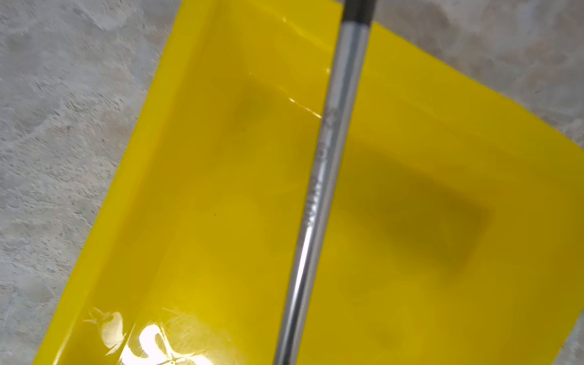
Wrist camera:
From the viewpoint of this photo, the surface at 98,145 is 7.9 in away.
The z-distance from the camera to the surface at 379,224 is 7.5 in.
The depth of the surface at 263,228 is 7.6 in.
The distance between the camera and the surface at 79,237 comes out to 7.7 in.
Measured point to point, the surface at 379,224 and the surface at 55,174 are 7.5 in apart.
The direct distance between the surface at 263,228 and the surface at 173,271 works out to 2.3 in.
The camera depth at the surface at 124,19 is 8.1 in.
